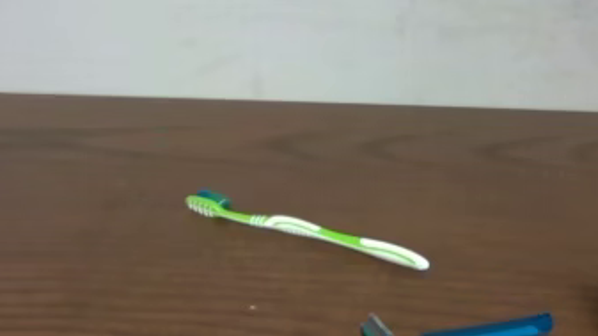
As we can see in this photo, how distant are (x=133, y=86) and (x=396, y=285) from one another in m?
0.382

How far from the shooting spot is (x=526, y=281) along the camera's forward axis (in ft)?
1.205

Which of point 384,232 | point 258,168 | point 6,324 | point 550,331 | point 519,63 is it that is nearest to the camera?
point 550,331

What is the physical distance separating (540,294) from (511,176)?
155 mm

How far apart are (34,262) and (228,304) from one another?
0.135 m

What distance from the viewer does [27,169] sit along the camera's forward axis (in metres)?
0.507

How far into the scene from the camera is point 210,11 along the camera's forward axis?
1.927 feet

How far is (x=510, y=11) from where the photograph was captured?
22.26 inches

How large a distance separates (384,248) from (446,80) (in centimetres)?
28.4

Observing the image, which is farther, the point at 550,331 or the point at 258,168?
the point at 258,168

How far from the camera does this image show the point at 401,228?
42.4 centimetres

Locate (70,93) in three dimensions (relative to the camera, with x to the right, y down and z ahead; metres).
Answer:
(-0.229, -0.075, 0.641)

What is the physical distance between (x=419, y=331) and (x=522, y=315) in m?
0.069

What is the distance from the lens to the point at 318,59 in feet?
1.985

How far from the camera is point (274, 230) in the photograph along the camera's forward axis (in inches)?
16.77

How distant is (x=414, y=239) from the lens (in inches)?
16.26

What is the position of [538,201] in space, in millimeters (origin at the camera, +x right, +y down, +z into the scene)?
(199, 28, 453)

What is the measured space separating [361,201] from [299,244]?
72mm

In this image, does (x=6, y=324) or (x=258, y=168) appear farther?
(x=258, y=168)

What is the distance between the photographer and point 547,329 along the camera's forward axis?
1.053 ft

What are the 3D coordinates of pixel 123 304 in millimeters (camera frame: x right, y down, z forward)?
(-103, 82, 364)

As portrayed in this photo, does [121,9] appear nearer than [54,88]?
Yes

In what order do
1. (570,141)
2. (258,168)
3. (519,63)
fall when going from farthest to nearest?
(519,63) > (570,141) > (258,168)
